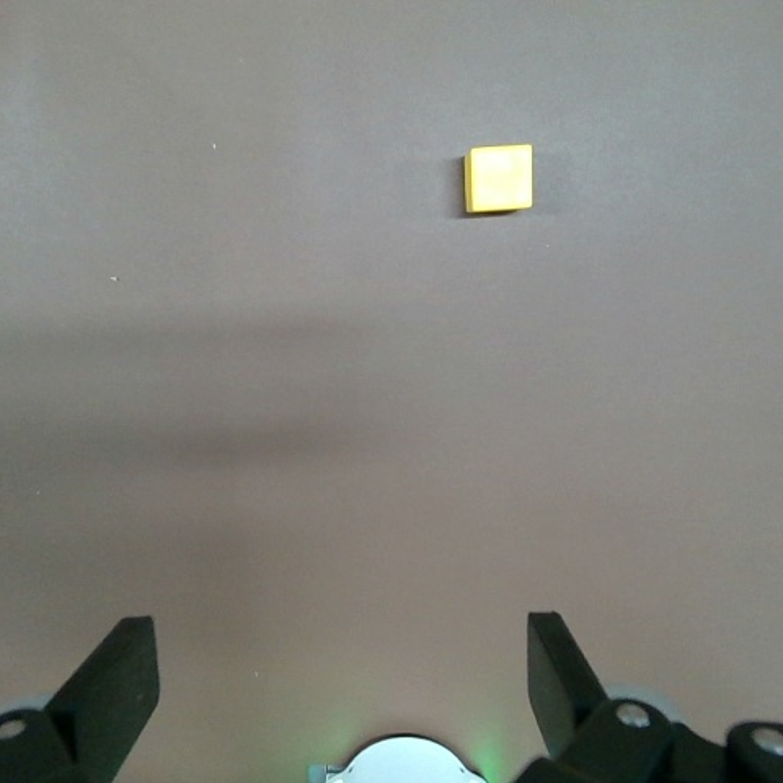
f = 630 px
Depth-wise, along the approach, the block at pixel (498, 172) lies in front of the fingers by 0.385 metres.
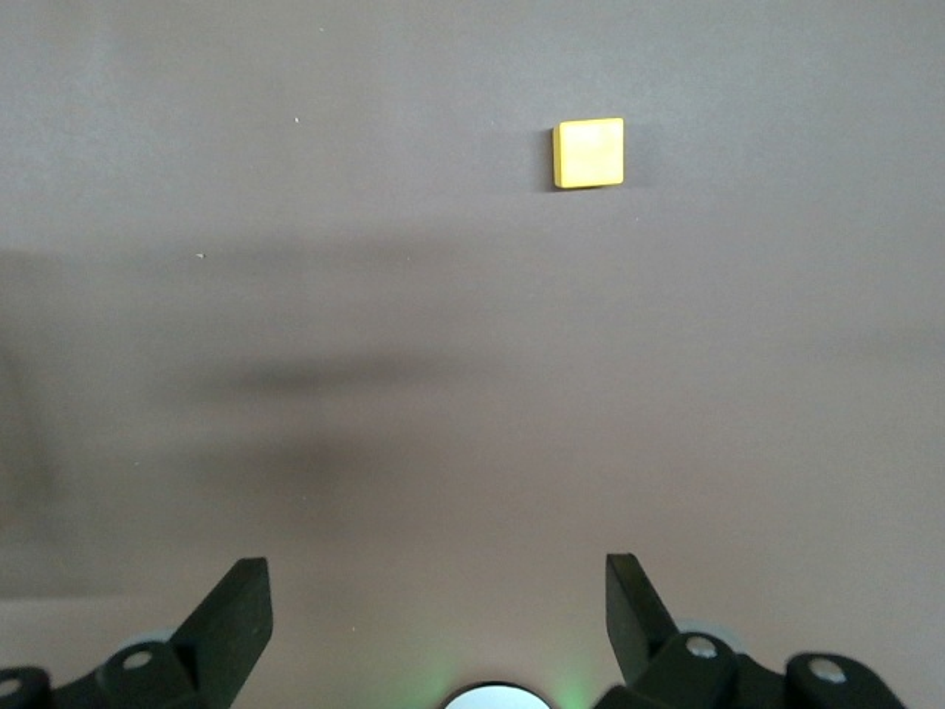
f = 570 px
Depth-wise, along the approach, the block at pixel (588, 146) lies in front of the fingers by 0.320 metres.
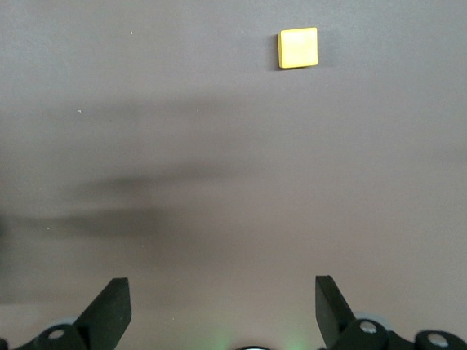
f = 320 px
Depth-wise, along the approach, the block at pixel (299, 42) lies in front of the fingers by 0.305 metres.
